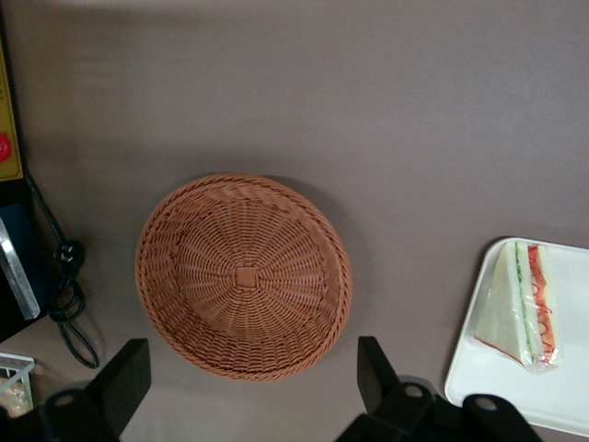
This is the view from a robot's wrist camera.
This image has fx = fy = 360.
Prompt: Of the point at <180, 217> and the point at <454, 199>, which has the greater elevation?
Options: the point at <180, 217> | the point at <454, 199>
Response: the point at <180, 217>

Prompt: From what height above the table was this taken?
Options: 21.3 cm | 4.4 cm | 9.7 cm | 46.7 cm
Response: 46.7 cm

